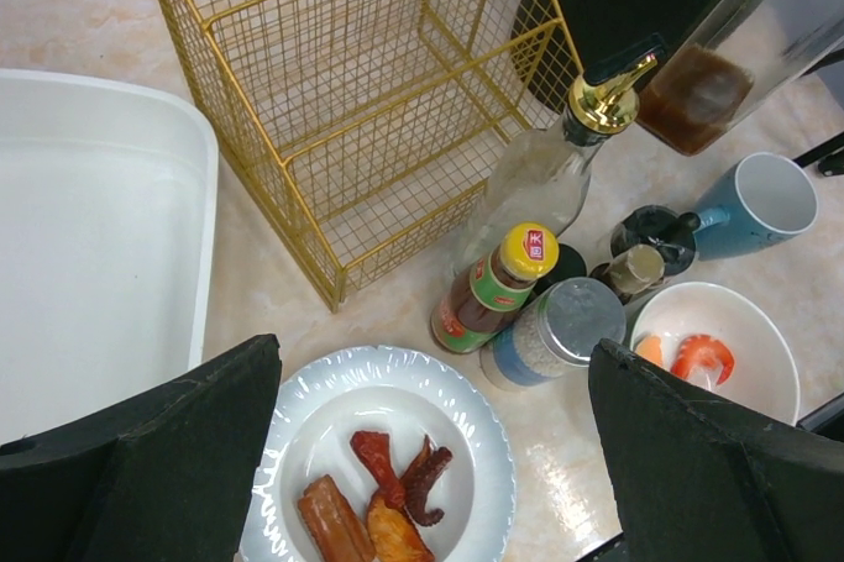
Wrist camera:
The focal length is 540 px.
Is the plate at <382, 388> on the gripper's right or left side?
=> left
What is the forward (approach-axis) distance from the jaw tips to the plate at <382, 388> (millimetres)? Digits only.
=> 128
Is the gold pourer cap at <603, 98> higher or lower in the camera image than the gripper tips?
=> higher
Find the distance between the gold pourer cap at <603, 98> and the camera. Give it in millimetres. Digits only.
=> 255
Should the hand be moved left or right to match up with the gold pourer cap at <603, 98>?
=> right
